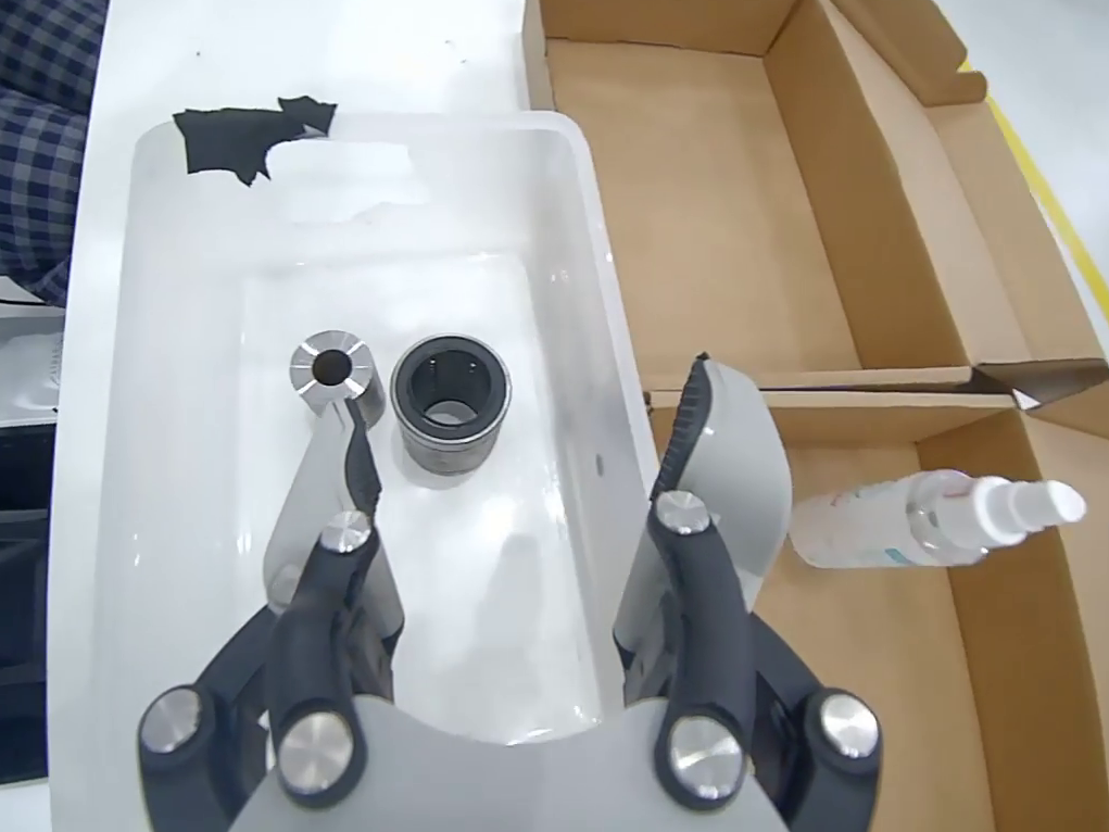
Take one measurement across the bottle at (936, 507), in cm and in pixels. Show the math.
Real size ~ 3.8 cm
Opposite edges: (936, 472), (938, 565)
Apparent size = sqrt((938 - 936)**2 + (565 - 472)**2) = 93 px
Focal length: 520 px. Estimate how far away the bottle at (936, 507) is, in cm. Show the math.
Distance from the camera = focal length * real size / apparent size = 520 * 3.8 / 93 = 21.2 cm
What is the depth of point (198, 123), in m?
0.213
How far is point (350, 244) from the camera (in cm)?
30.0
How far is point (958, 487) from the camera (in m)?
0.197
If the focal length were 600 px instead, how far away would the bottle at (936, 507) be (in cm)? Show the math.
Distance from the camera = focal length * real size / apparent size = 600 * 3.8 / 93 = 24.5 cm
